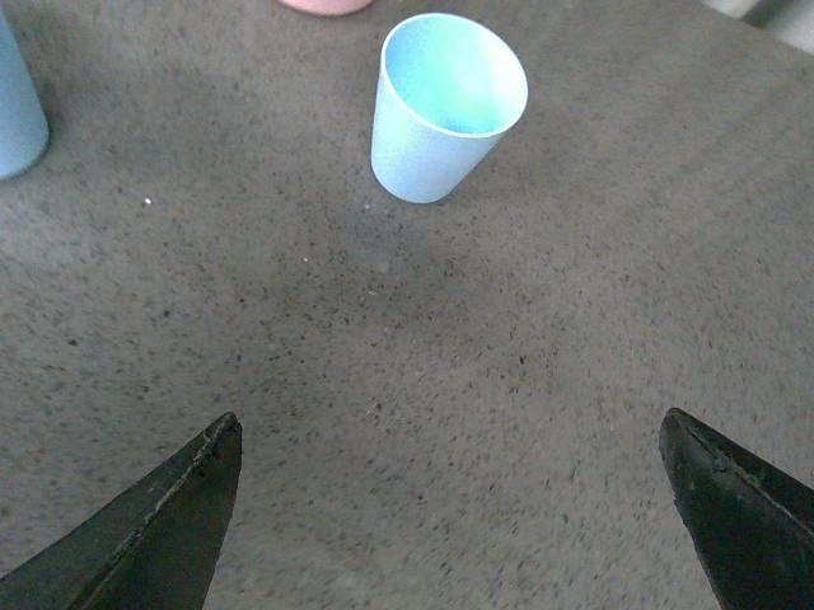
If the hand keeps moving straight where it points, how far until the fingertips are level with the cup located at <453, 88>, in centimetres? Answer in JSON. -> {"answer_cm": 24.0}
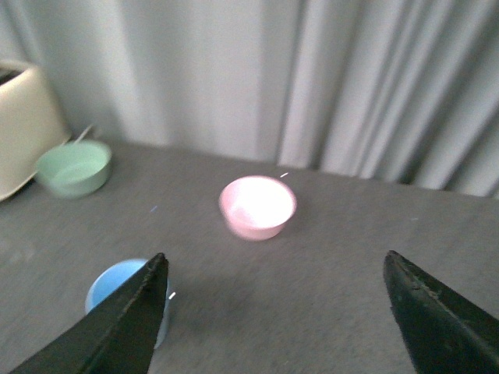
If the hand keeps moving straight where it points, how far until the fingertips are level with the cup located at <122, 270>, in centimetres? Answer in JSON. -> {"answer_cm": 17.4}
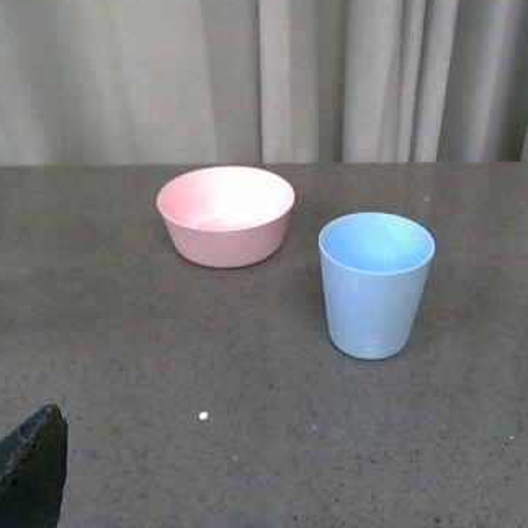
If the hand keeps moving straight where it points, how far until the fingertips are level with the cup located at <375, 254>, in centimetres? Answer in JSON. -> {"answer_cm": 34.3}
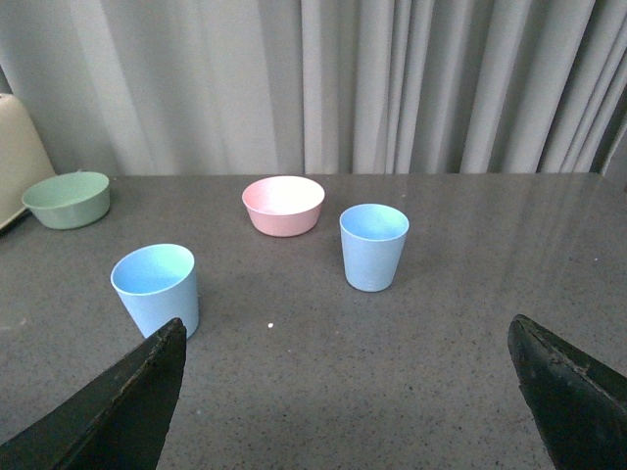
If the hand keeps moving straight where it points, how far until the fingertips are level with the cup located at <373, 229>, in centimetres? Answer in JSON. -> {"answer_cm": 34.2}
